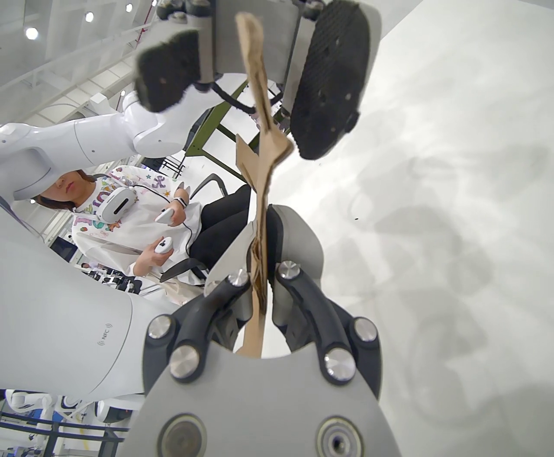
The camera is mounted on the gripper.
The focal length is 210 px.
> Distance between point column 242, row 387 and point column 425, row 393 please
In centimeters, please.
about 18.9 centimeters
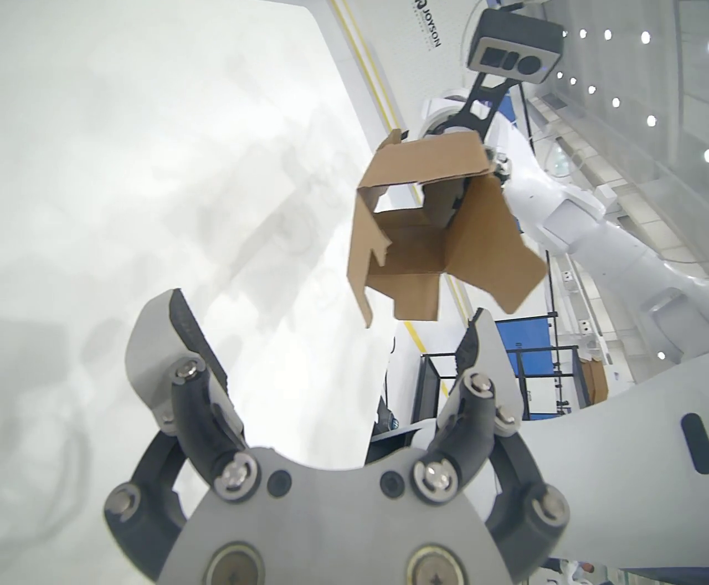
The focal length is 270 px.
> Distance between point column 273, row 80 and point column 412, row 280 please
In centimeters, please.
about 34.9 centimeters
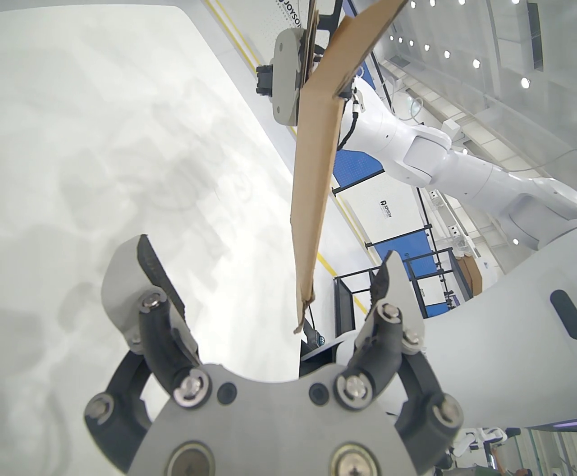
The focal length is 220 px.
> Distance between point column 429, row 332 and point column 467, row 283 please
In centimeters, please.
about 158.5 centimeters
